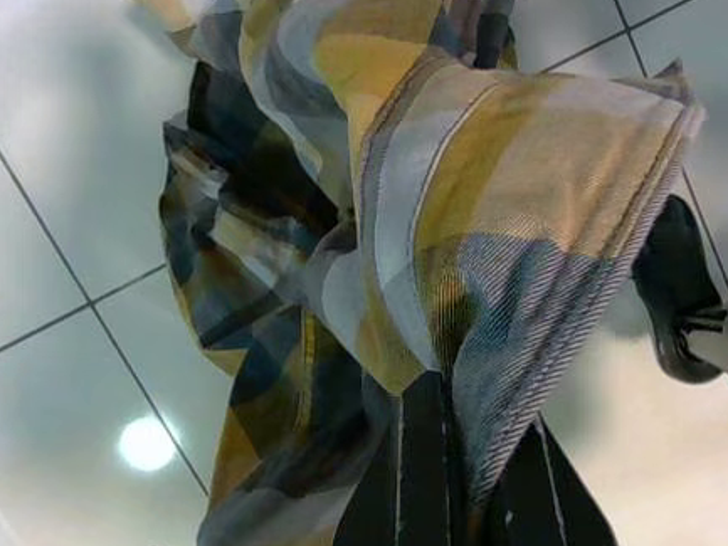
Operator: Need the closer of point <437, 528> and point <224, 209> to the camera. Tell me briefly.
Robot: Point <437, 528> is closer to the camera.
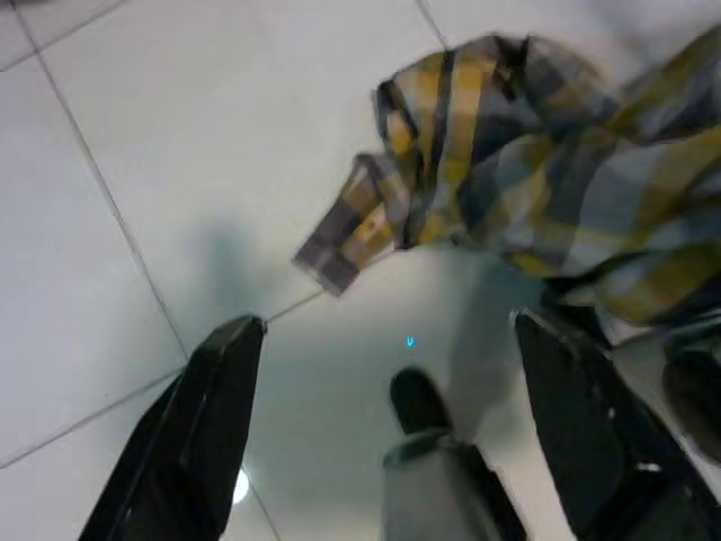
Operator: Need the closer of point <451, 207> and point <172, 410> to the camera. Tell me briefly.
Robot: Point <172, 410> is closer to the camera.
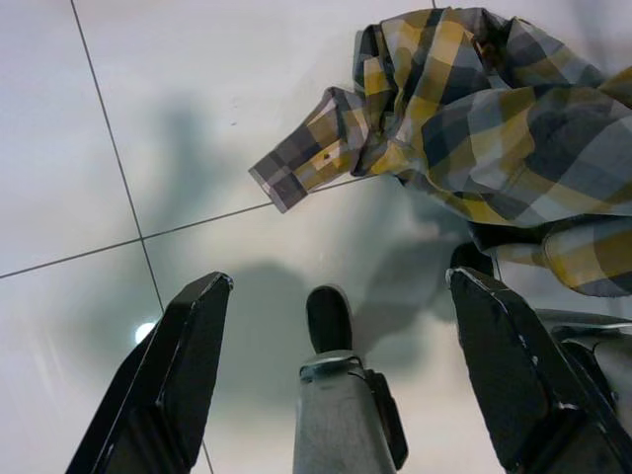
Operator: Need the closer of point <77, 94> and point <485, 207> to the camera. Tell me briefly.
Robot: Point <485, 207> is closer to the camera.
